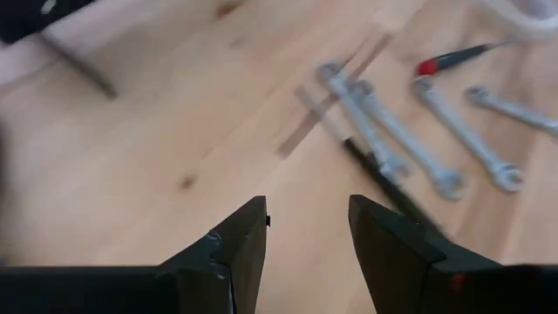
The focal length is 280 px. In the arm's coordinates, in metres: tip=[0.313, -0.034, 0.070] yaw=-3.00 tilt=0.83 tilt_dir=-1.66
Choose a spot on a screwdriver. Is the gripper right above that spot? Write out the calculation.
Screwdriver: pixel (442, 62)
Where the gripper would land: (267, 243)
Error right in the image ≈ 0.167 m
Error up in the image ≈ 0.176 m
Image right, in the arm's axes = (cos(yaw), sin(yaw)) = (cos(-3.00), sin(-3.00)) = (-0.990, -0.141)
Image up, in the arm's axes = (-sin(yaw), cos(yaw)) = (0.141, -0.990)
Move = error right × image right + error up × image up = 0.167 × (-0.990, -0.141) + 0.176 × (0.141, -0.990) = (-0.141, -0.198) m
New position = tip + move = (0.313, -0.034) + (-0.141, -0.198) = (0.172, -0.232) m
Length of the move = √((-0.141)² + (-0.198)²) = 0.243 m
Lined up (within 0.02 m)? 0.243 ≥ 0.02, so no
